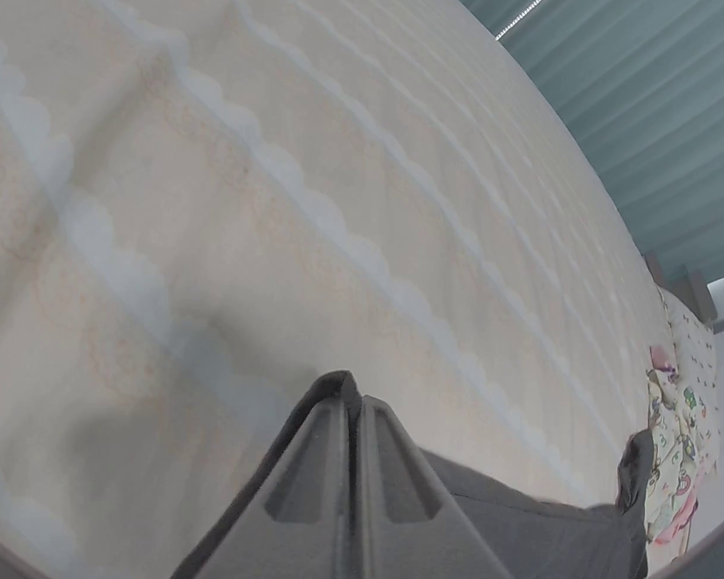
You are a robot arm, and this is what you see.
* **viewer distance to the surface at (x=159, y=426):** 8.0 cm
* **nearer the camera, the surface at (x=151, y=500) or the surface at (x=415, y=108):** The surface at (x=151, y=500)
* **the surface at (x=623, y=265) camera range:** 59.0 cm
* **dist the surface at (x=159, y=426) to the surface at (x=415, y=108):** 25.9 cm
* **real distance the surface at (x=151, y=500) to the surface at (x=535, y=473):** 21.7 cm
